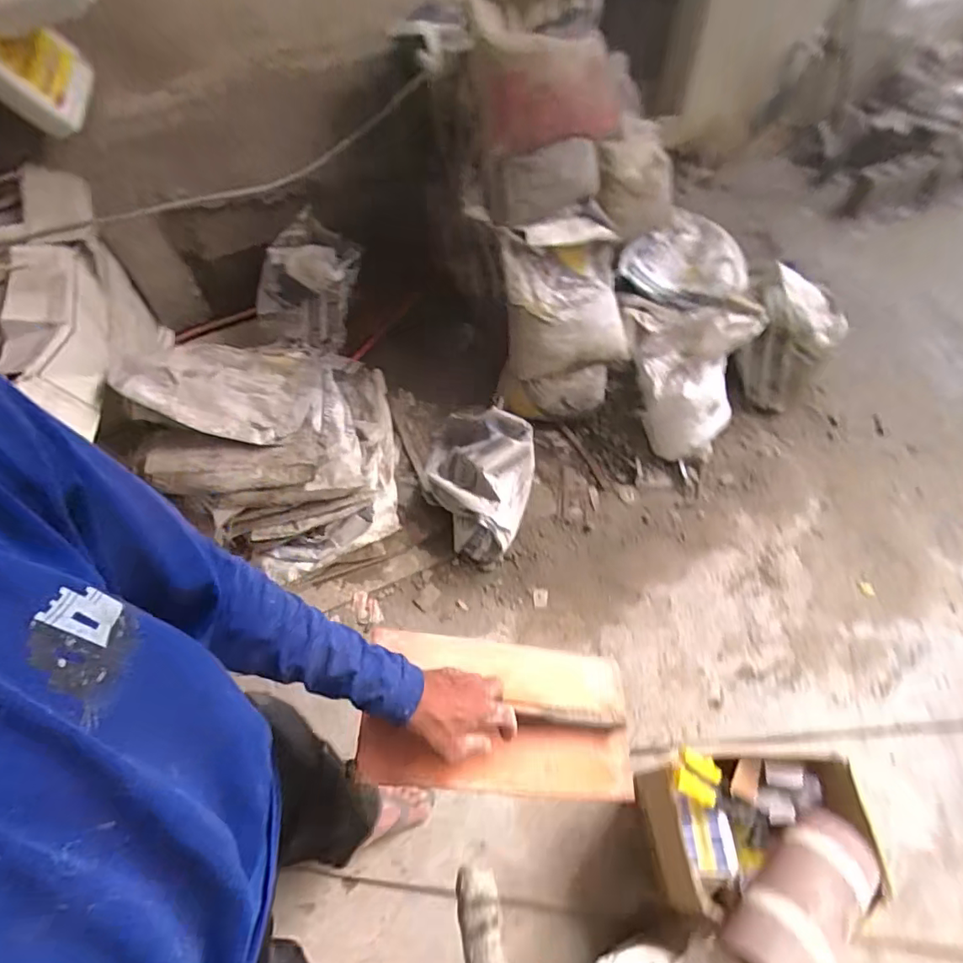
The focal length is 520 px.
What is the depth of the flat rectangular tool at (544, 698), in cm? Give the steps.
Opposite edges: (360, 720), (629, 743)
Actual size parallel to the image plane: about 31.5 cm
Size in the image = sqrt((629 - 360)^2 + (743 - 720)^2) = 270 px
Depth = focal length * actual size / size in the image = 520 * 31.5 / 270 = 60.7 cm
